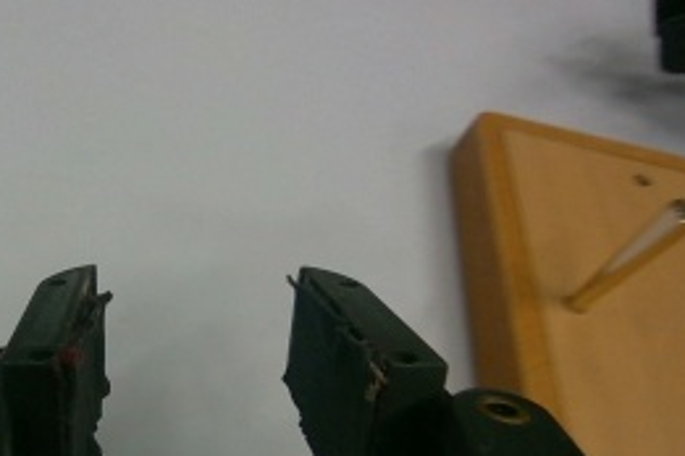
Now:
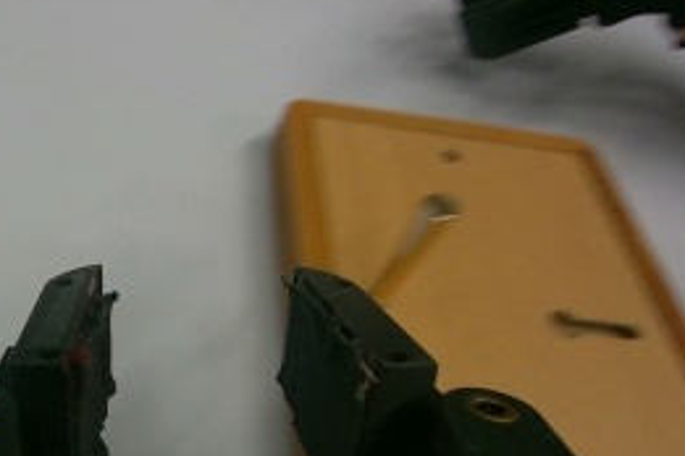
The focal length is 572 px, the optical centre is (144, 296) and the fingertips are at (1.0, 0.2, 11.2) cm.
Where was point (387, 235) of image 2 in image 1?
[584, 245]
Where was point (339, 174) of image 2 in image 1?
[533, 184]
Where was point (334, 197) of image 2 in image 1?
[529, 205]
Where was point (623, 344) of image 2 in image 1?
out of view
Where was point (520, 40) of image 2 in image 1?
out of view
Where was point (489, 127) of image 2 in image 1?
[677, 156]
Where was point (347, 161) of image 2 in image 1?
[540, 173]
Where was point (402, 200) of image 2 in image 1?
[596, 216]
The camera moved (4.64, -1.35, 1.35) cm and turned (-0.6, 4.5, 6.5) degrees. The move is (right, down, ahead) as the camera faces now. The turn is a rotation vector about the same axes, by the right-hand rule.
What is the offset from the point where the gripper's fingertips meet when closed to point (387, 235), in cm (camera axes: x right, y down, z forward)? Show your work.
Match in image 1: (584, 245)
Lens distortion: small
Without the rotation = (584, 245) rotated by (0.6, -4.5, -6.5) degrees = (509, 197)
Shift in x = 509 - 387 = 122 px
Pixels from centre = 509 - 144 = 365 px
Depth = (focal length * move right - pixels from centre * move ahead) / shift = (572 * 4.64 - 365 * 1.35) / 122 = (2654.08 - 492.75) / 122 = 2161.33 / 122 = 17.7 cm
Right of the camera = (x - centre x) * depth / focal length = (387 - 144) * 17.7 / 572 = 7.5 cm
Down from the camera = (y - centre y) * depth / focal length = (235 - 296) * 17.7 / 572 = -1.9 cm
Offset = (right, down, depth) - fingertips = (7.5, -1.9, 17.7) - (1.0, 0.2, 11.2) = (6.5, -2.1, 6.5) cm
Between the fingers? no
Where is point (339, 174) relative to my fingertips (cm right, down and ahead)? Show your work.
Match in image 1: (533, 184)
Lens distortion: small
Without the rotation = (533, 184) rotated by (0.6, -4.5, -6.5) degrees = (457, 144)
Shift in x = 457 - 339 = 118 px
Pixels from centre = 457 - 144 = 313 px
Depth = (focal length * move right - pixels from centre * move ahead) / shift = (572 * 4.64 - 313 * 1.35) / 118 = (2654.08 - 422.55) / 118 = 2231.53 / 118 = 18.9 cm
Right of the camera = (x - centre x) * depth / focal length = (339 - 144) * 18.9 / 572 = 6.4 cm
Down from the camera = (y - centre y) * depth / focal length = (174 - 296) * 18.9 / 572 = -4.0 cm
Offset = (right, down, depth) - fingertips = (6.4, -4.0, 18.9) - (1.0, 0.2, 11.2) = (5.4, -4.2, 7.7) cm
Between the fingers? no
